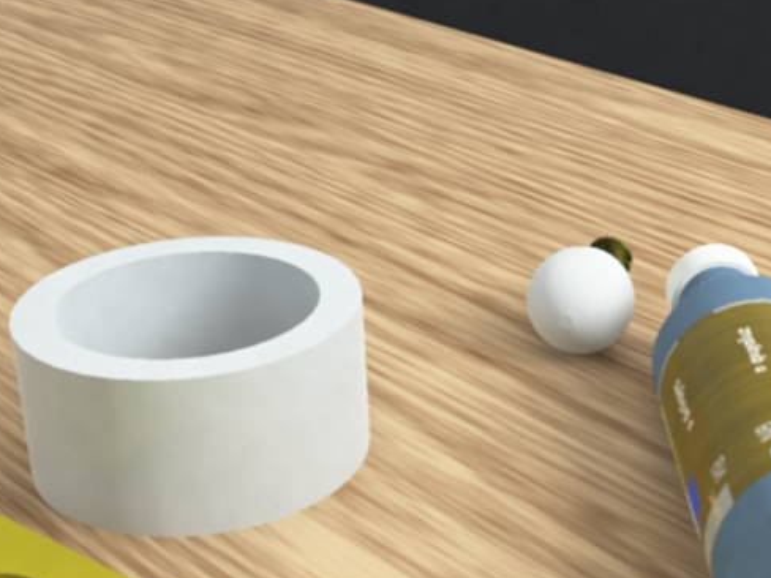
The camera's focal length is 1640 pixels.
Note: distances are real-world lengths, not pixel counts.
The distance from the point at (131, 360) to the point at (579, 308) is 152mm.
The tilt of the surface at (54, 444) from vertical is 0 deg.
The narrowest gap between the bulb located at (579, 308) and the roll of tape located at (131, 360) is 65mm.
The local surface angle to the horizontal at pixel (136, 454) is 90 deg.
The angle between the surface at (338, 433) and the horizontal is 90 deg.
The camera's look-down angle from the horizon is 24 deg.
